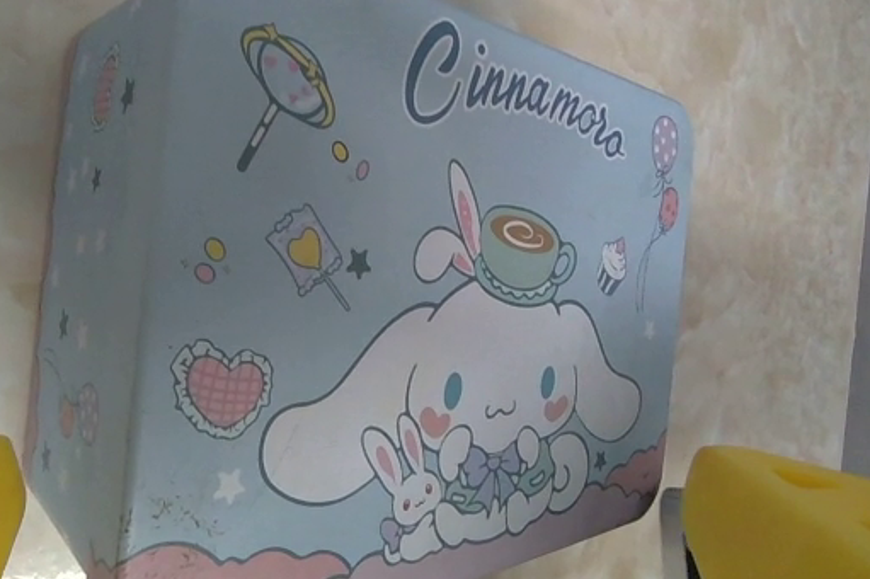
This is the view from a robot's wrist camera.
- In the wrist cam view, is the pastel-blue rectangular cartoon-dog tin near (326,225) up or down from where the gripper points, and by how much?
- Up 1.8cm
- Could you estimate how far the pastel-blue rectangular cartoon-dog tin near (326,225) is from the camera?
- About 12.6cm
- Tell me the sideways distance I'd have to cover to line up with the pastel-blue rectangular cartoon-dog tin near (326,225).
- Left 0.5cm
